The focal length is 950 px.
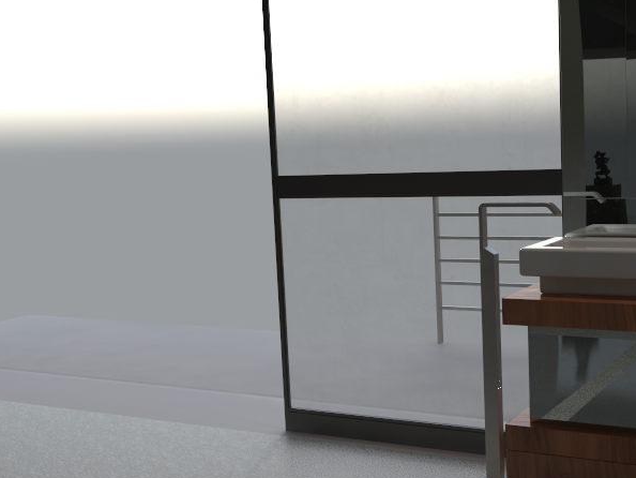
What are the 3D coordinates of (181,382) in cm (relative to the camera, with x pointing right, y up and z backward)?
(-71, -75, -506)

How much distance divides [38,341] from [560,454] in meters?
4.43

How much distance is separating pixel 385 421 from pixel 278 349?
2.00 m

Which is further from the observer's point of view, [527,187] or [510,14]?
[510,14]

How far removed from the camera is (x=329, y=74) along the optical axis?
21.7 feet

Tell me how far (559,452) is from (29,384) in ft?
10.8

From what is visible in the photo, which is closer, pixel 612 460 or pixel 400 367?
pixel 612 460

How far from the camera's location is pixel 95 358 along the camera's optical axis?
579cm

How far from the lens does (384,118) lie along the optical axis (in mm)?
6429

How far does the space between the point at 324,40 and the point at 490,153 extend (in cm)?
149

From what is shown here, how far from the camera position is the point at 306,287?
6.70 metres

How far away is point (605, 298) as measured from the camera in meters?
2.78

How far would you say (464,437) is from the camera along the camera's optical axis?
3.61 metres

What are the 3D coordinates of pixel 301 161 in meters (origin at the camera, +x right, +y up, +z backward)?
(-0.11, 0.54, -6.69)

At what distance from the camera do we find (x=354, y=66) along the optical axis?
6.52m

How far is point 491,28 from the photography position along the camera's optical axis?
5.91 m

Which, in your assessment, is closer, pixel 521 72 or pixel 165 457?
pixel 165 457

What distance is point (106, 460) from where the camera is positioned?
383 cm

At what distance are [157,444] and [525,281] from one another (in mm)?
2712

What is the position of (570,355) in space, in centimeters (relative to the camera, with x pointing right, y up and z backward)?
(77, -35, -284)

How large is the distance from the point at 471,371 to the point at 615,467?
643 cm

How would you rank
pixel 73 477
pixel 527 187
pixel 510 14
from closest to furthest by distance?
pixel 527 187 < pixel 73 477 < pixel 510 14

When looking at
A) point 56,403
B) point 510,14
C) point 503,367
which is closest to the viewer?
point 56,403
